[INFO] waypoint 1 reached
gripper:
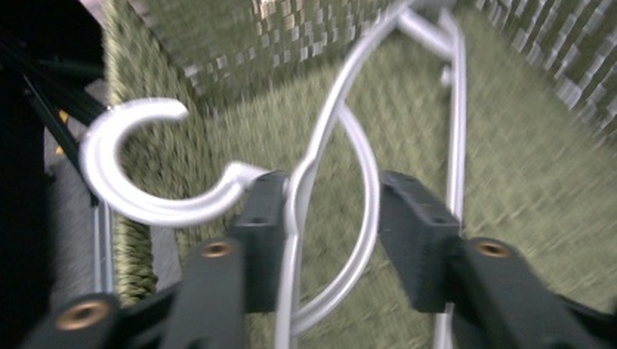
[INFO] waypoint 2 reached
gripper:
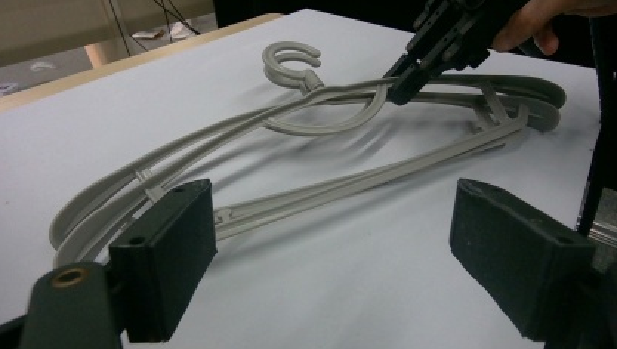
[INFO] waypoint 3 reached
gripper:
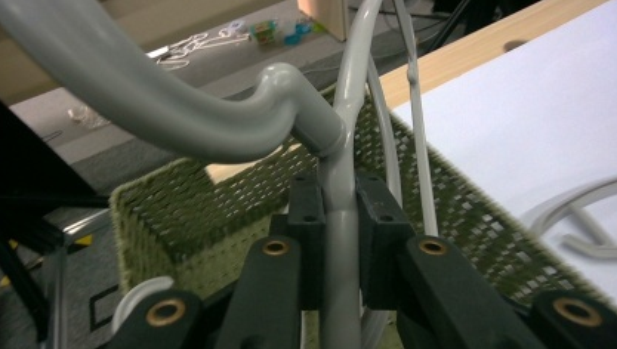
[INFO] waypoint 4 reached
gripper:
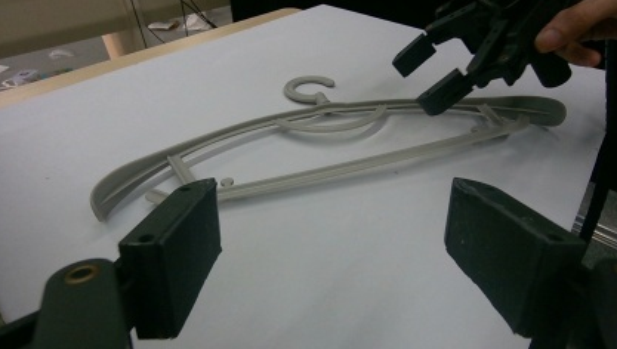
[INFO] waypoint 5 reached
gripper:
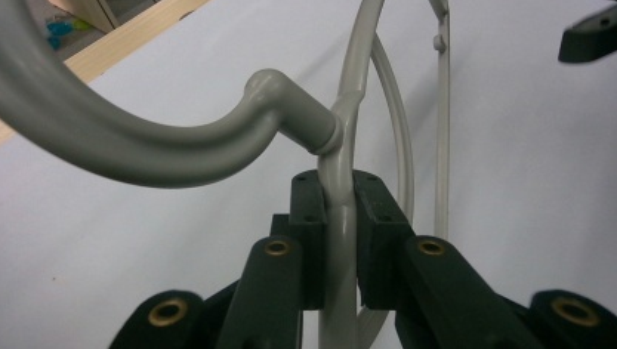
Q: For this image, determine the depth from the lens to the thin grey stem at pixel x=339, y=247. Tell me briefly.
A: Around 0.087 m.
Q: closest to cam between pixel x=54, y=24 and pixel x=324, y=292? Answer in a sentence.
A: I'd say pixel x=324, y=292.
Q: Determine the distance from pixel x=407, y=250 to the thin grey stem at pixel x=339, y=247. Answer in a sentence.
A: My estimate is 0.022 m.
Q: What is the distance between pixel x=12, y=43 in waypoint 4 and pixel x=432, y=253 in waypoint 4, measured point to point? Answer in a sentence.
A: The distance is about 1.792 m.
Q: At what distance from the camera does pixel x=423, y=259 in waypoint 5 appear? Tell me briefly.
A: Roughly 0.066 m from the viewpoint.
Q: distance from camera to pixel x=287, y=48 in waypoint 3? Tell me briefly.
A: Depth: 1.898 m.
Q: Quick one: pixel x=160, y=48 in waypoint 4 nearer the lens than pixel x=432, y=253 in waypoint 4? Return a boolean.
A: False
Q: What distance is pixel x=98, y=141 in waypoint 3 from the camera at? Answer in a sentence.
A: It's about 1.671 m away.
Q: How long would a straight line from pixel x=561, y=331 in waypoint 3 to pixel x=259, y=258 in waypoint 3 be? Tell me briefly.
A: Around 0.054 m, point to point.
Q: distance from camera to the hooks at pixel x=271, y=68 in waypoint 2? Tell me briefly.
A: Somewhere near 0.315 m.
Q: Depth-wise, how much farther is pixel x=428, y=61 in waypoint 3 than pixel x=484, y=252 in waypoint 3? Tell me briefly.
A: Something like 0.308 m.
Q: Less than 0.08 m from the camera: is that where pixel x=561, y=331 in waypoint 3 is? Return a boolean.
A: True
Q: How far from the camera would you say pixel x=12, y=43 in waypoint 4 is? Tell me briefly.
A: About 1.306 m.
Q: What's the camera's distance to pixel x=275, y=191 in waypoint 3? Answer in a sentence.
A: I'd estimate 0.387 m.
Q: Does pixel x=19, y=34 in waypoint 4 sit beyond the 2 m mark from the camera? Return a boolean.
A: False
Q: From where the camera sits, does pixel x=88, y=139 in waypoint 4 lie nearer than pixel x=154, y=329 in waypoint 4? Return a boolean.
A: False
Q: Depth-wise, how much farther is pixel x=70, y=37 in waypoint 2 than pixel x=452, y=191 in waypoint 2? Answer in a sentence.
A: Depth difference is 1.142 m.
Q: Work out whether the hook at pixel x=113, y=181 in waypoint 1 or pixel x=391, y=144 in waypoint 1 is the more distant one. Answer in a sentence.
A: Pixel x=391, y=144 in waypoint 1 is further.
